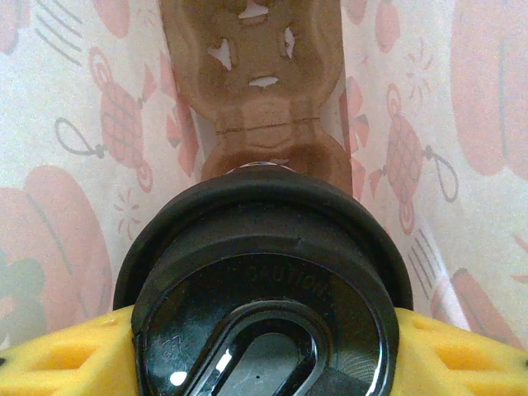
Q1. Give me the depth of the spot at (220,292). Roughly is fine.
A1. ~75 mm.

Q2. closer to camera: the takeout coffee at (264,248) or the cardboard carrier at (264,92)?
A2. The takeout coffee.

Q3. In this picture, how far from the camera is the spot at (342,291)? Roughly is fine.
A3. ~75 mm.

